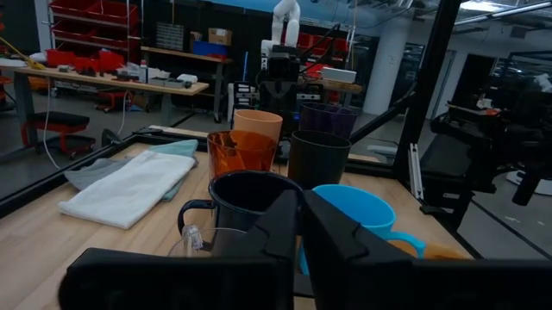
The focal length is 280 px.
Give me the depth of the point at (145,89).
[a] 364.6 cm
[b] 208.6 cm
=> [b]
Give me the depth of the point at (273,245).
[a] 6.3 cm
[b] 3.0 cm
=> [a]
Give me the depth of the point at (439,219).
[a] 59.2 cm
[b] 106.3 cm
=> [a]
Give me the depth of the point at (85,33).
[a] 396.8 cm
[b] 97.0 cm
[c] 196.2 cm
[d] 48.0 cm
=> [a]
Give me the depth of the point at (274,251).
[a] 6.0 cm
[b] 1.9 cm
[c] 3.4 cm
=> [a]
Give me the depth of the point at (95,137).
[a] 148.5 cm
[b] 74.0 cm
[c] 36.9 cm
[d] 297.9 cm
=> [d]
